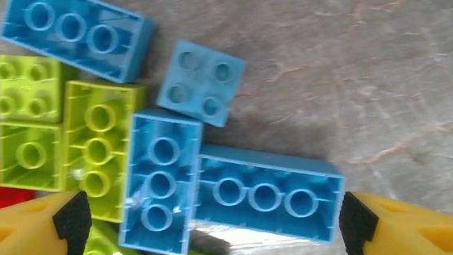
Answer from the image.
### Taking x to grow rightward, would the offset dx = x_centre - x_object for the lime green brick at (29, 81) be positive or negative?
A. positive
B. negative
A. positive

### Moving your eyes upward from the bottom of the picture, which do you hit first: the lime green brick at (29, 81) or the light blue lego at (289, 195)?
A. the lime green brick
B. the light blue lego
B. the light blue lego

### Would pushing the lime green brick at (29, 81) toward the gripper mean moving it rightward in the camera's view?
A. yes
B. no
A. yes

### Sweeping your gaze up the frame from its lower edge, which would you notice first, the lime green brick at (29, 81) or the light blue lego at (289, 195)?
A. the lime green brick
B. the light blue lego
B. the light blue lego

